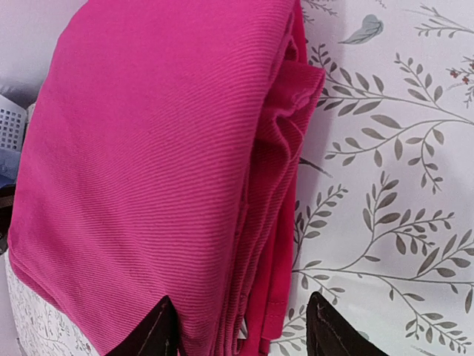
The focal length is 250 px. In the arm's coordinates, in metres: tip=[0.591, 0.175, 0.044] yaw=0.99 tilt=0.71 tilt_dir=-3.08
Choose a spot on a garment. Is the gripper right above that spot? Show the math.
Garment: pixel (163, 148)
Where the gripper would land: (247, 302)
Error right in the picture ≈ -0.020 m
Error up in the picture ≈ 0.062 m
Picture right, in the arm's axes = (cos(yaw), sin(yaw)) = (cos(0.99), sin(0.99)) = (0.549, 0.836)
Picture up, in the arm's axes = (-sin(yaw), cos(yaw)) = (-0.836, 0.549)
Move = error right × picture right + error up × picture up = -0.020 × (0.549, 0.836) + 0.062 × (-0.836, 0.549) = (-0.063, 0.017) m
Target = tip + move = (0.591, 0.175) + (-0.063, 0.017) = (0.528, 0.192) m
Distance to move = √((-0.063)² + 0.017²) = 0.065 m
Lined up (within 0.02 m)? 0.065 ≥ 0.02, so no
